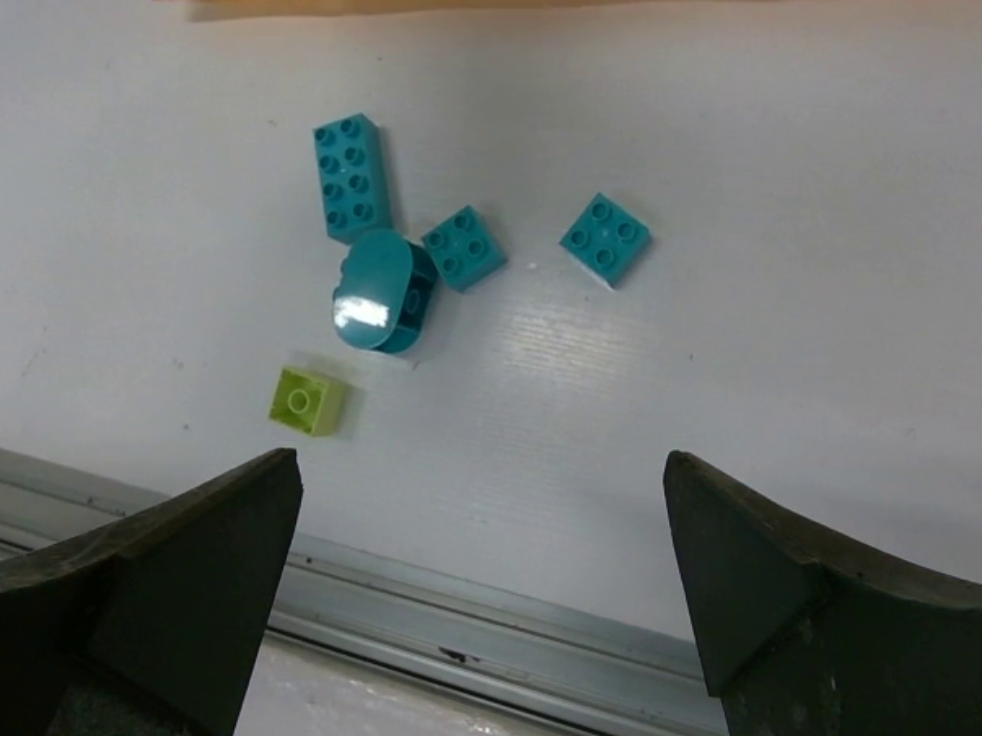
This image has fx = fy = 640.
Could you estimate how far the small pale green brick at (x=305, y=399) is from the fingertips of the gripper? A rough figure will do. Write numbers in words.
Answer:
two hundred thirty-three millimetres
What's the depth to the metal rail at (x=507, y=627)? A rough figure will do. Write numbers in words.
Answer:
three hundred forty-five millimetres
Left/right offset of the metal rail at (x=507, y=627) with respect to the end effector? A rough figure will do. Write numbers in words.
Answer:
seven millimetres right
